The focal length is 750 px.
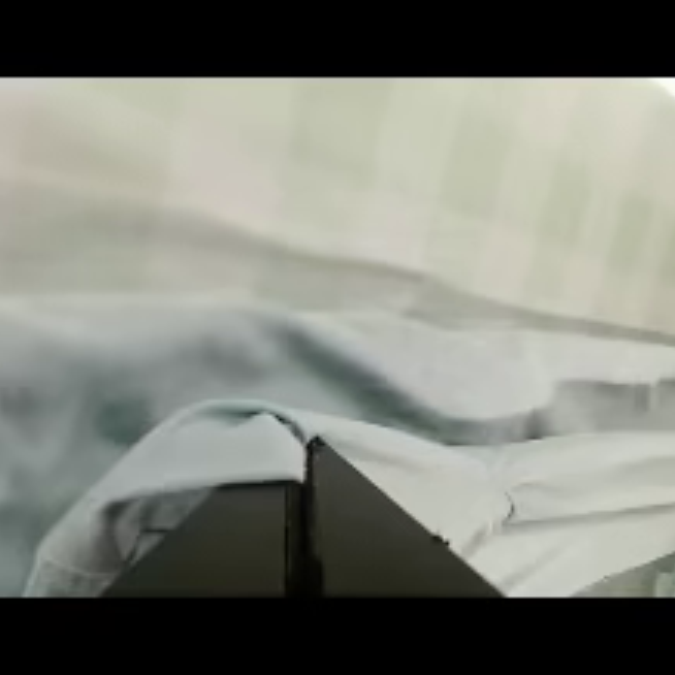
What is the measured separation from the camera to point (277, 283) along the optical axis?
238 millimetres

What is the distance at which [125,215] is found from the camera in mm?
194

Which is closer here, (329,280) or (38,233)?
(38,233)

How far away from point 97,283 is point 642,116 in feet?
0.964

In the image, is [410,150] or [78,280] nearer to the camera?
[78,280]

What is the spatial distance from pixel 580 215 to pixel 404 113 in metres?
0.140

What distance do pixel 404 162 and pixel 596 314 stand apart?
0.185 meters

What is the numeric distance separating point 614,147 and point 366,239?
0.543ft

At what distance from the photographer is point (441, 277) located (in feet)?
0.968

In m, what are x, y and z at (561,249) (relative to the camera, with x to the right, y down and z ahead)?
(0.106, -0.042, 0.355)

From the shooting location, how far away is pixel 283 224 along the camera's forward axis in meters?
0.232

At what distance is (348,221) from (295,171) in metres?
0.029

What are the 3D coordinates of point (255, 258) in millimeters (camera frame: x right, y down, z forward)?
(-25, -24, 228)

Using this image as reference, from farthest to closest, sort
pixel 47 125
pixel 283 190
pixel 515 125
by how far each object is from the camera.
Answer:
1. pixel 515 125
2. pixel 283 190
3. pixel 47 125

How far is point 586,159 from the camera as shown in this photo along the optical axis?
344 mm

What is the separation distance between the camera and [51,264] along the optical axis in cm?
18.4

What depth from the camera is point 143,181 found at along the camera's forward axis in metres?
0.195

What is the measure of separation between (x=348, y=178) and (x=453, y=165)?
0.054 meters

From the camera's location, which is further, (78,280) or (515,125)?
(515,125)

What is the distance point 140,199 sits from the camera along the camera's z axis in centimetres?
19.6

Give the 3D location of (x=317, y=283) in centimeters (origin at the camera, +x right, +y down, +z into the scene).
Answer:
(-0.7, -1.8, 25.0)

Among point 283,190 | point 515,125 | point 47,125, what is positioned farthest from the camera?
point 515,125

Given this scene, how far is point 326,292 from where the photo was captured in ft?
0.836
